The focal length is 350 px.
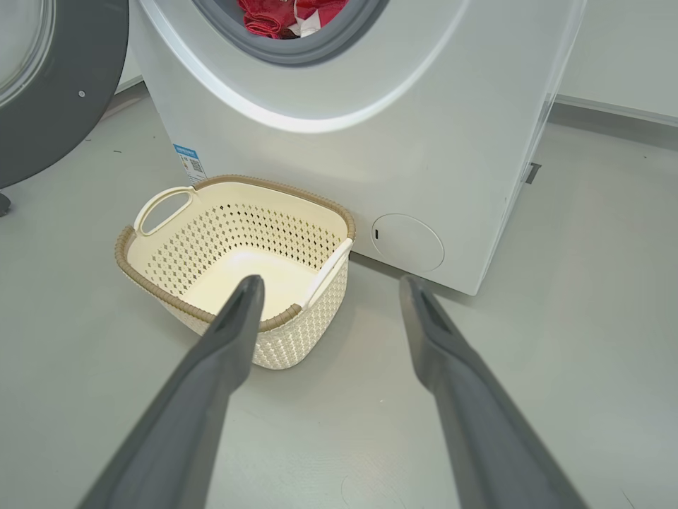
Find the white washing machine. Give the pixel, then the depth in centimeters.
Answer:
(431,141), 37.5 centimeters

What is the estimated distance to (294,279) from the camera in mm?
565

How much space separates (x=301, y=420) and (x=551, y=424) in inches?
11.13

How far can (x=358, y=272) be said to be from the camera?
1.864 feet

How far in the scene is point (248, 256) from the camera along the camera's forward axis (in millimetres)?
608

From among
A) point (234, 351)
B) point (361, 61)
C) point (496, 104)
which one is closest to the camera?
point (234, 351)

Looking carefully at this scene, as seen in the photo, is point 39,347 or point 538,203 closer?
point 39,347

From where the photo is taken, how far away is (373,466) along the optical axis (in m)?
0.375

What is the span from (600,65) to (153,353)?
100.4cm

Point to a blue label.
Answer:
[190,159]

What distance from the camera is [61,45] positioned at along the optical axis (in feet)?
1.206

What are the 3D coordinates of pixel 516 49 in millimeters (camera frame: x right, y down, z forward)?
(141, -163, 282)

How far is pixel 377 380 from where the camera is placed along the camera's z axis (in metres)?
0.442

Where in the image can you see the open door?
(7, 141)

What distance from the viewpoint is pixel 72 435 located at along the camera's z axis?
0.398 meters

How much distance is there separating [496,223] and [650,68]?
62.7 centimetres

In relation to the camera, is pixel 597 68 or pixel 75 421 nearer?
pixel 75 421

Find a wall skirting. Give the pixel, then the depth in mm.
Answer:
[661, 129], 803 mm

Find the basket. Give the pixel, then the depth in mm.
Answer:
(162,297), 367 mm

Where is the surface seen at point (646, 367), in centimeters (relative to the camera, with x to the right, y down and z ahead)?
(38.2, 14.0, 44.4)

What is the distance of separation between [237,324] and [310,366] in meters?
0.399

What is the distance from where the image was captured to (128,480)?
0.160 feet
